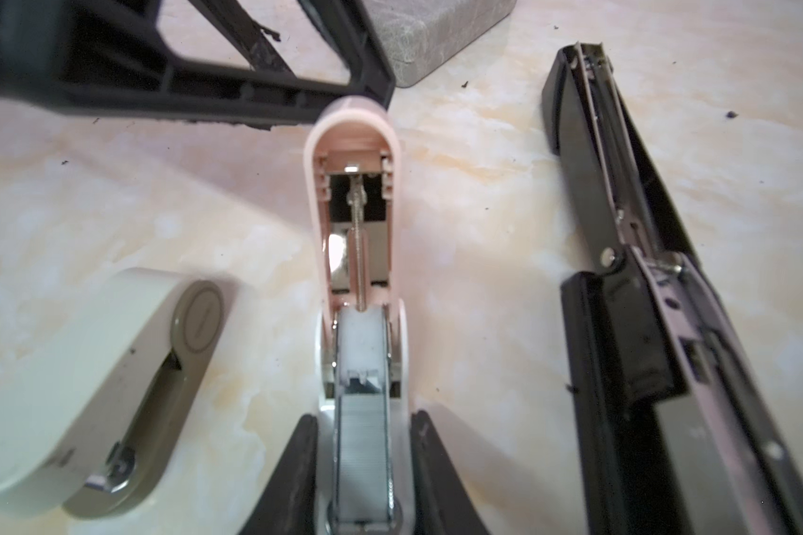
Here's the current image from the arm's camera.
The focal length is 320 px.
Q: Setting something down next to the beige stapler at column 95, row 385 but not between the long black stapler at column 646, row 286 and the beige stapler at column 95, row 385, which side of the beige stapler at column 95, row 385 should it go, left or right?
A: left
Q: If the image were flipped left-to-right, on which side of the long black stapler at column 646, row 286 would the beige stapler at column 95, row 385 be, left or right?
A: right
